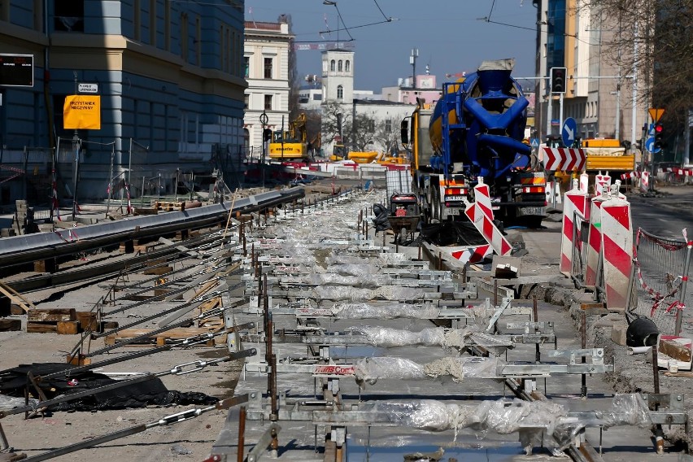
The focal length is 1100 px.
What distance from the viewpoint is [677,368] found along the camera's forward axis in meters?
9.12

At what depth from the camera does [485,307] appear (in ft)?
35.6

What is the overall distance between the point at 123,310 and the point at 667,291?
681 centimetres

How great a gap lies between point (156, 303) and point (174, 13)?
102 ft

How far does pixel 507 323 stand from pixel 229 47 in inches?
1861

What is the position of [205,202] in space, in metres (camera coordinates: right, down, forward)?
(-4.68, -0.96, 36.50)

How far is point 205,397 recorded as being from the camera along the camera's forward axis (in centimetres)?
856

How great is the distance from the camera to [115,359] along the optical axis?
28.1ft

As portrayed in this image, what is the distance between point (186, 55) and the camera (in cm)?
4850

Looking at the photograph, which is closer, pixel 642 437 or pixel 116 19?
pixel 642 437

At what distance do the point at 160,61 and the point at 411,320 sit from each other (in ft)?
97.5

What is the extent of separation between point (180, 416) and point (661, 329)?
634cm

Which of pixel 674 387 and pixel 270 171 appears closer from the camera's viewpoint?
pixel 674 387

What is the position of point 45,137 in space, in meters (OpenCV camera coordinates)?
(-8.92, -2.76, 32.59)

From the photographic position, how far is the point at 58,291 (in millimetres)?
15391

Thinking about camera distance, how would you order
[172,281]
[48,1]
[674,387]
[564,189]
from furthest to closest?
[564,189] > [48,1] > [172,281] > [674,387]

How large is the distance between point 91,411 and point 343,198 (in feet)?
106

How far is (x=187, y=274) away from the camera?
55.9 feet

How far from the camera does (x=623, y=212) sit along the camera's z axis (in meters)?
12.1

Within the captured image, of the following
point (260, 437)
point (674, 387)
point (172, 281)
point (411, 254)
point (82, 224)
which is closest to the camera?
point (260, 437)

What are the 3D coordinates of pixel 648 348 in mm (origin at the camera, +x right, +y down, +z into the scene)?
(2713, 1055, 9883)

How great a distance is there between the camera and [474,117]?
24156mm

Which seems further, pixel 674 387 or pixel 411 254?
pixel 411 254
